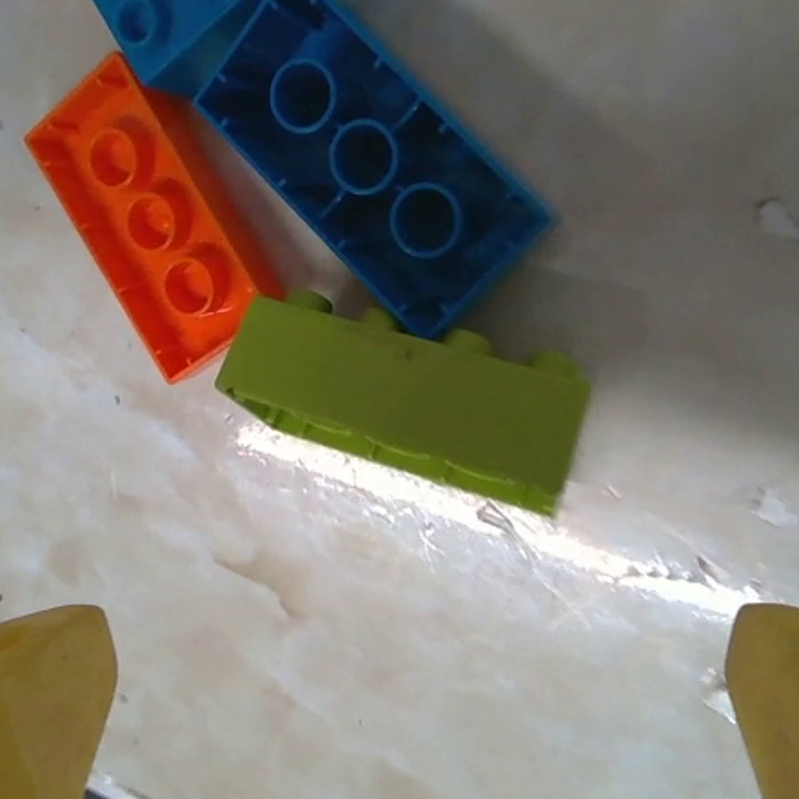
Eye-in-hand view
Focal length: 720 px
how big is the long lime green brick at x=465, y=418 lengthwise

6.2 cm

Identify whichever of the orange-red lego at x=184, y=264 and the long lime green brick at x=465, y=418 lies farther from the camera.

the orange-red lego

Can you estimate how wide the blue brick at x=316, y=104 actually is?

3.1 cm

